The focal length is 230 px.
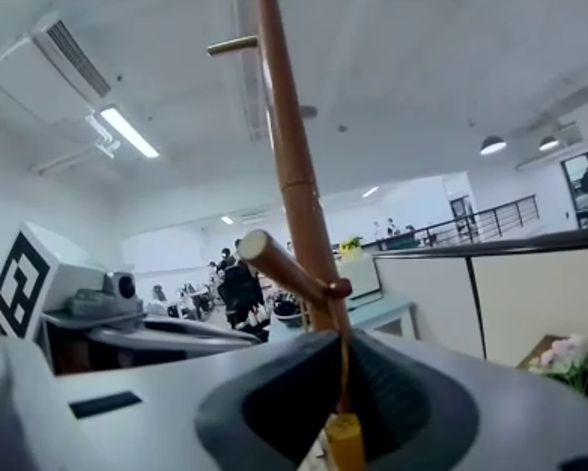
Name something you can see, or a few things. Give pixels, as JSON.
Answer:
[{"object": "peg", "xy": [284, 264]}, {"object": "yellow tag", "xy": [342, 441]}, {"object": "thin cord", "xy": [346, 378]}]

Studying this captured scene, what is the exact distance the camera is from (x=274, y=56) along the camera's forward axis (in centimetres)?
18.9

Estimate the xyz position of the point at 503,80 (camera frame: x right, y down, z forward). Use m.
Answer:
(3.765, -2.909, 2.492)

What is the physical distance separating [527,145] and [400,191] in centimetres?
408.2

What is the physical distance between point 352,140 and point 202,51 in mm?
2895

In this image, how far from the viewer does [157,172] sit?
4.052 m

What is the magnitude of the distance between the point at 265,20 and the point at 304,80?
11.197 ft

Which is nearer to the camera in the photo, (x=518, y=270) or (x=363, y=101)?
(x=518, y=270)

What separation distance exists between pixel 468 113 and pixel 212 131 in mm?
5208

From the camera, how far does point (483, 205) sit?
460.2 cm

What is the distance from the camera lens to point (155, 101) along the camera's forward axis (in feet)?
8.507

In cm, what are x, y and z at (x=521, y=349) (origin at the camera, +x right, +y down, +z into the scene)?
(75.7, 43.6, 50.6)

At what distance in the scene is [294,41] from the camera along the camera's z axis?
2210mm

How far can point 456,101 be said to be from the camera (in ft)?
10.782

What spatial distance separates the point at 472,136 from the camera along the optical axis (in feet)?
13.477

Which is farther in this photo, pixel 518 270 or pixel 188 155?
pixel 188 155

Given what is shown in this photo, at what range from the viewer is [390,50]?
2.323 m
